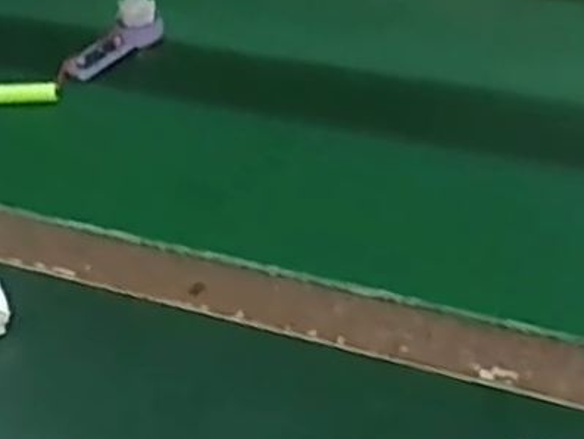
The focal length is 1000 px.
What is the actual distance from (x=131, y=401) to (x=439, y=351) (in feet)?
0.589

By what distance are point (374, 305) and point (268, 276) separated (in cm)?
7.3

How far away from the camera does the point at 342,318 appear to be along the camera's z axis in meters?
0.585

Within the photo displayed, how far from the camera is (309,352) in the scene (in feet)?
1.869

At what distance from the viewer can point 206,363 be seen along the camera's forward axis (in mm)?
577

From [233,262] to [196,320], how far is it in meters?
0.062

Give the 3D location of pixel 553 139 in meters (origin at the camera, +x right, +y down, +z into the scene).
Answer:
(0.214, -0.065, 0.821)

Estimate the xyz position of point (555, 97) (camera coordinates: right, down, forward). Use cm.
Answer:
(21.5, -9.9, 82.0)

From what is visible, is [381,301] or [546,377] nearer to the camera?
[546,377]

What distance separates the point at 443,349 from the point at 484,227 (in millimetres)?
289

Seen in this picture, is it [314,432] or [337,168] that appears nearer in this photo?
[314,432]

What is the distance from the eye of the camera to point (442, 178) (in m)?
0.835

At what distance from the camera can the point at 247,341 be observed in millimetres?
579

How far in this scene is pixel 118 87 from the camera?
0.816 m

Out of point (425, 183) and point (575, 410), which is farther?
point (425, 183)

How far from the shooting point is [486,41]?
840 mm

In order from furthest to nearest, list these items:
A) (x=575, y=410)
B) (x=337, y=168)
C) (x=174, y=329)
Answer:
(x=337, y=168)
(x=174, y=329)
(x=575, y=410)

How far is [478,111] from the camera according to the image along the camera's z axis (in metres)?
0.830

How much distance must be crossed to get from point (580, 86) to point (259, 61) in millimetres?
264

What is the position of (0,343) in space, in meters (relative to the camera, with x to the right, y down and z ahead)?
(-0.171, 0.073, 0.582)

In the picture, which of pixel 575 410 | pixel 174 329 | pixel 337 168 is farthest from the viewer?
pixel 337 168

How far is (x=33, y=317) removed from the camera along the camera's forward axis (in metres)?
0.587

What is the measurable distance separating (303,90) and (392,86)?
2.91 inches
